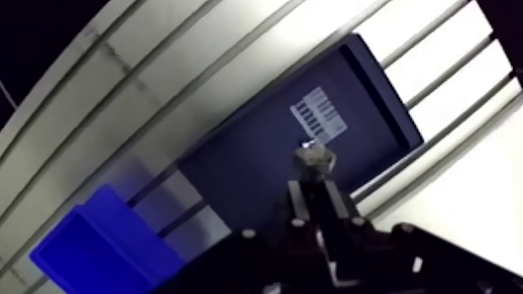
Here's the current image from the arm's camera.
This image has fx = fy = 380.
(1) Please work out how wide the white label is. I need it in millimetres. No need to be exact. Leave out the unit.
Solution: 37
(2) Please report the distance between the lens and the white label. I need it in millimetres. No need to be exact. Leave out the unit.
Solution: 359
